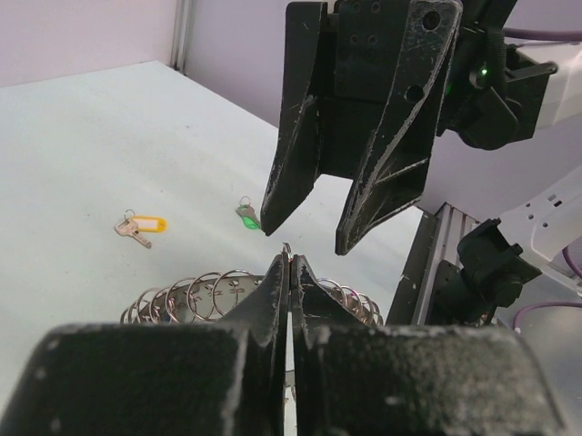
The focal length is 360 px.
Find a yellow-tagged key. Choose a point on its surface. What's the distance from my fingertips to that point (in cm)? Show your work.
Where the fingertips would meet: at (289, 263), depth ≈ 14.9 cm
Yellow-tagged key: at (152, 224), depth ≈ 46.4 cm
Forward = object depth − fingertip depth = 46.4 − 14.9 = 31.5 cm
Right of the fingertips ≈ -18.4 cm
Down from the fingertips ≈ -1.2 cm
Straight-line distance = √(forward² + right² + down²) = √(31.5² + (-18.4)² + (-1.2)²) = 36.5 cm
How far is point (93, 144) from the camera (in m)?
0.54
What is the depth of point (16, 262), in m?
0.37
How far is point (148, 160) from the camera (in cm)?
56.0
